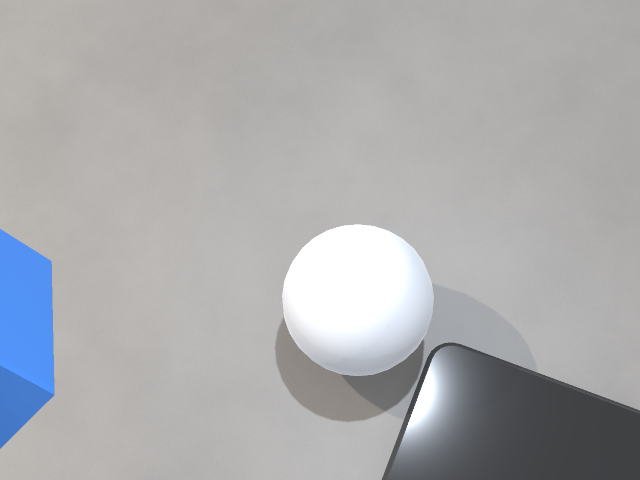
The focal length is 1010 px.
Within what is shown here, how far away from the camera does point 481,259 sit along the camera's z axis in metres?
0.418

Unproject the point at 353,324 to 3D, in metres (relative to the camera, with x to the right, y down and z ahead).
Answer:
(0.012, 0.029, 0.352)

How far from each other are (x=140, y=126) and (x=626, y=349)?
0.743 feet

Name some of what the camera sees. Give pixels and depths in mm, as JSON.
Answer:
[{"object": "ball", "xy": [357, 300], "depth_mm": 352}]

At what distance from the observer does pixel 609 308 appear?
40.8cm

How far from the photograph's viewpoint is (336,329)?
0.354 m

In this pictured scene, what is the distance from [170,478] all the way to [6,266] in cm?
14.6

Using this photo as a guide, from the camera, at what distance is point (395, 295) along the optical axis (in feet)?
1.163

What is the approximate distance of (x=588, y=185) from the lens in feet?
1.418

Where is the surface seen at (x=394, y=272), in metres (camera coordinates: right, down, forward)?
(0.026, 0.011, 0.357)

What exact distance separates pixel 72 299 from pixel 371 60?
0.560ft

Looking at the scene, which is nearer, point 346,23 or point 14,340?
point 14,340

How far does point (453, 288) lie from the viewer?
41.2 centimetres

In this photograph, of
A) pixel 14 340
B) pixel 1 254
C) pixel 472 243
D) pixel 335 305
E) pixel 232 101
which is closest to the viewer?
pixel 14 340

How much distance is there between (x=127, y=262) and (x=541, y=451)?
0.181 m

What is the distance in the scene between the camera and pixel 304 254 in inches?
14.53

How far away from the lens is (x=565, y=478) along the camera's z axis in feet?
1.215

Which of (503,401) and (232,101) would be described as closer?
(503,401)
